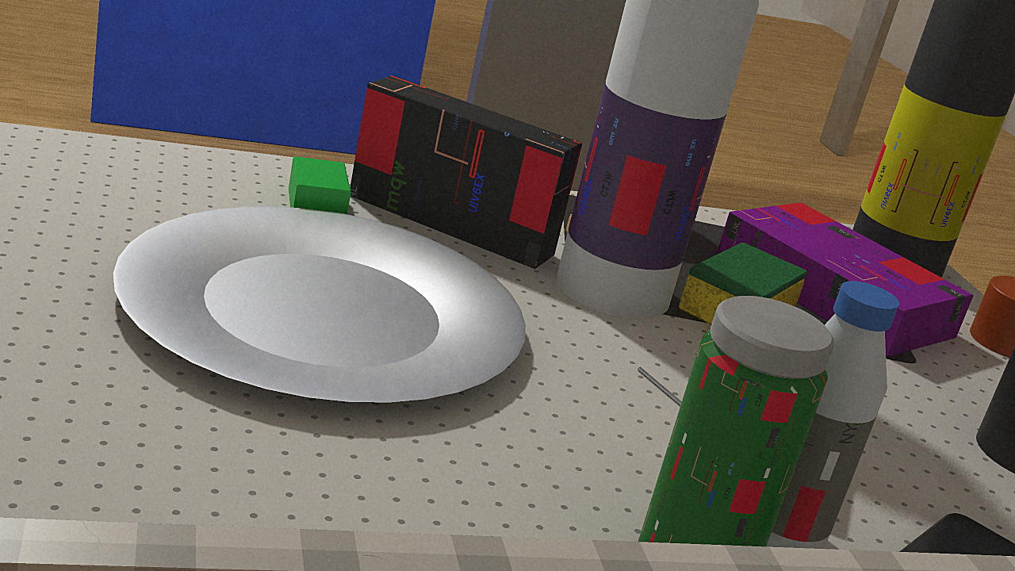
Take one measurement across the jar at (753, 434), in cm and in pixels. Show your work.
Physical size ≈ 6.0 cm
Edges: (679, 411), (801, 450)
Size in the image = √((801 − 679)² + (450 − 411)²) = 128 px
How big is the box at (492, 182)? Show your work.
Physical size ≈ 17.3 cm
Edges: (359, 135), (565, 208)
Size in the image = √((565 − 359)² + (208 − 135)²) = 219 px
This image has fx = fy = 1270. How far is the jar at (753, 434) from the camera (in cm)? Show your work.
Depth = focal length × physical size ÷ size in the image = 1270 × 6.0 ÷ 128 = 59.5 cm
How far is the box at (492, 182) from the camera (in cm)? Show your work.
Depth = focal length × physical size ÷ size in the image = 1270 × 17.3 ÷ 219 = 100.3 cm
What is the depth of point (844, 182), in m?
3.759
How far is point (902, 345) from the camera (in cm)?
96.1
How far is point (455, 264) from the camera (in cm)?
91.0
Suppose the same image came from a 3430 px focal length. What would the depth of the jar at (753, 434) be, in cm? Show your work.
Depth = focal length × physical size ÷ size in the image = 3430 × 6.0 ÷ 128 = 160.8 cm
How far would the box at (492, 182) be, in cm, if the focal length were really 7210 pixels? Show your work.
Depth = focal length × physical size ÷ size in the image = 7210 × 17.3 ÷ 219 = 569.6 cm
